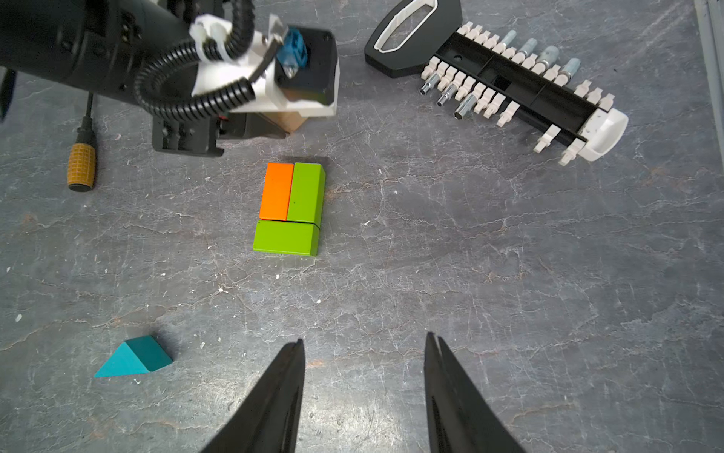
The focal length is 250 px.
- How far away does the surface at (396, 362) sit from the point where this was shot? Round it.
- Its depth is about 26 cm.
- How far away does the surface at (549, 161) sit from the point where this was shot? Round it.
- Its depth is about 29 cm.
- How far away does the surface at (204, 416) sit from the point where this was shot? Round it.
- Its depth is about 26 cm.
- How far away does the surface at (480, 416) sit from the point where this was shot? Round it.
- Its depth is about 6 cm.
- How far away does the surface at (523, 310) sit from the point where this was shot? Round it.
- Its depth is about 26 cm.
- How far away does the surface at (605, 310) sit from the point where this was shot? Round it.
- Its depth is about 26 cm.
- Could you tell me how far apart the surface at (523, 310) and the surface at (603, 241) really are? Round it.
- Best guess: 11 cm.
